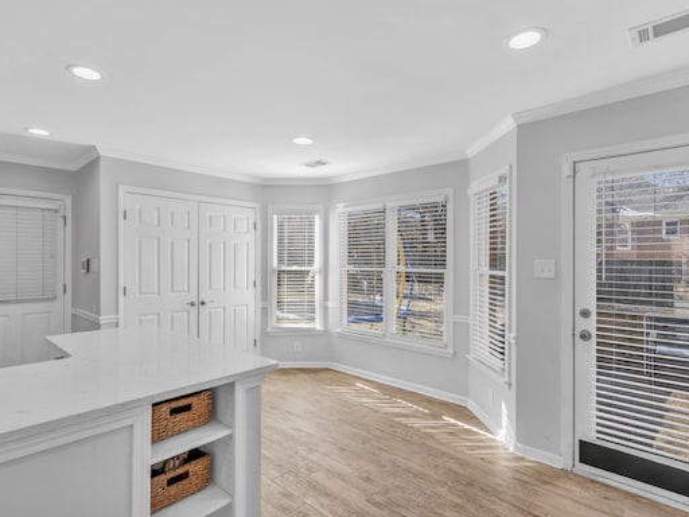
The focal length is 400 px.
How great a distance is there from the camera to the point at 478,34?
1.85 m

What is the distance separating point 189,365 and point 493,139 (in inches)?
113

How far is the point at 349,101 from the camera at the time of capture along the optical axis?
264cm

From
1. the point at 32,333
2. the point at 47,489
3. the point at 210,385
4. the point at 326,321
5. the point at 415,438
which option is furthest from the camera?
the point at 326,321

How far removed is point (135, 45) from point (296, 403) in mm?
3239

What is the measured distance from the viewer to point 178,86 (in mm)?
2375

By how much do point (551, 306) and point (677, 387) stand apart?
0.77 meters

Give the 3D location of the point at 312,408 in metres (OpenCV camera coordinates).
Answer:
(-0.30, 1.41, 3.81)

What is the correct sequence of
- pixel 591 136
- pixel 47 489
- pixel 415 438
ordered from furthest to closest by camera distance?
1. pixel 415 438
2. pixel 591 136
3. pixel 47 489

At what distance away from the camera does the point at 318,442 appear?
3128 mm

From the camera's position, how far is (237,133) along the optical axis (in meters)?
3.32

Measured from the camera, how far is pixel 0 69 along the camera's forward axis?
6.94ft

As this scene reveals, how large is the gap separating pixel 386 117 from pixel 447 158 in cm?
133

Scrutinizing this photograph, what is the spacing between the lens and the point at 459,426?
11.5ft

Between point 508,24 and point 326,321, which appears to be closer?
point 508,24

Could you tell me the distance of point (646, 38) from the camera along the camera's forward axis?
191cm

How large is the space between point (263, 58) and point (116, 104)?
126cm

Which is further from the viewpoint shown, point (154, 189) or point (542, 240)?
point (154, 189)

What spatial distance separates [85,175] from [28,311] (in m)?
1.52

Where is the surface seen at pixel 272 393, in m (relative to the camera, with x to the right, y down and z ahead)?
(-0.76, 1.40, 4.18)

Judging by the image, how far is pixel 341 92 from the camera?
2487mm

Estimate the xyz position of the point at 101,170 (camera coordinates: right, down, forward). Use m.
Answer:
(-2.32, -0.84, 3.71)

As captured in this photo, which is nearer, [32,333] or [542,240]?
[542,240]
